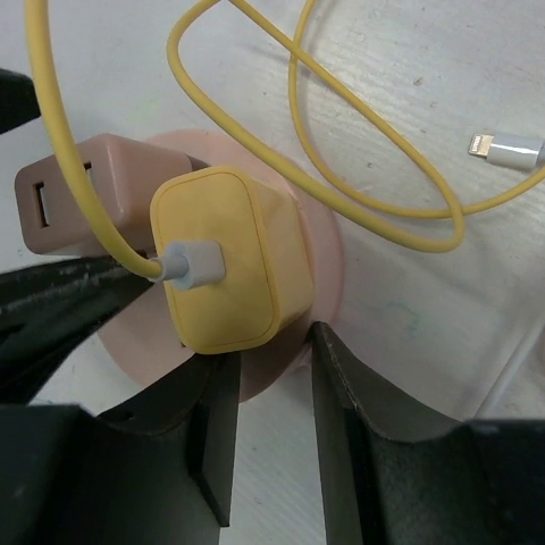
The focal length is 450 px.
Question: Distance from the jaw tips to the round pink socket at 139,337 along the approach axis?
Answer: Around 8 mm

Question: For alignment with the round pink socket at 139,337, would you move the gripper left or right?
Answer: Left

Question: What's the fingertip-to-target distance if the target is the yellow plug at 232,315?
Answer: Around 49 mm

